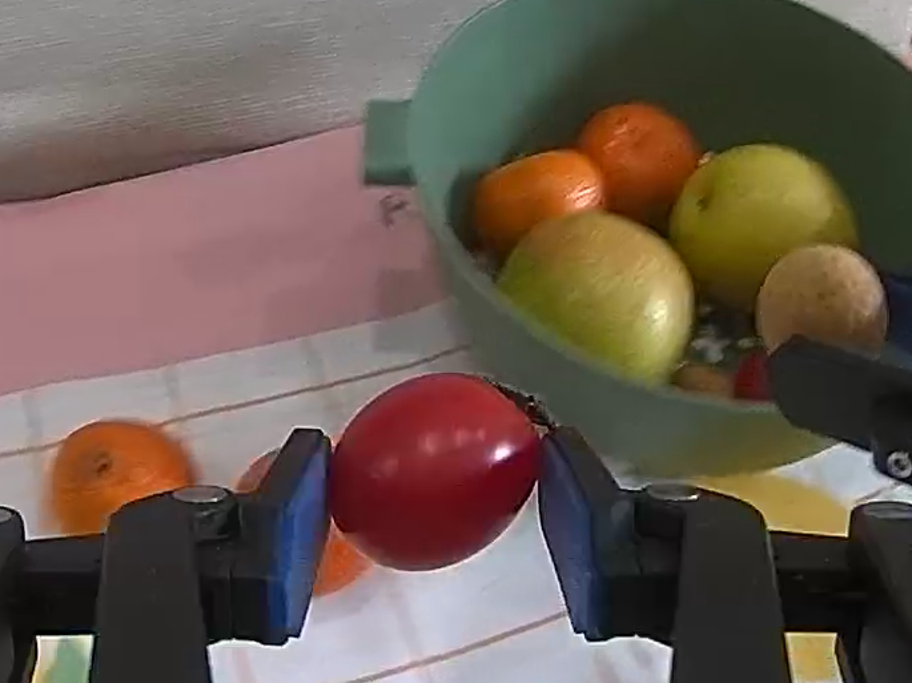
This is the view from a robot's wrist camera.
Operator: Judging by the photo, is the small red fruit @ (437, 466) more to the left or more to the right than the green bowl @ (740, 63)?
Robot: Left.
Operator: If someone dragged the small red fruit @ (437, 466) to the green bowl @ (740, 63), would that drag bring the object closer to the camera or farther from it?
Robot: Farther.
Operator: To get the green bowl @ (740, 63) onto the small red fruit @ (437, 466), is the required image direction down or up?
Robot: Down.
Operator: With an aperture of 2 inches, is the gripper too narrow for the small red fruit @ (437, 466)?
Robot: Nope.
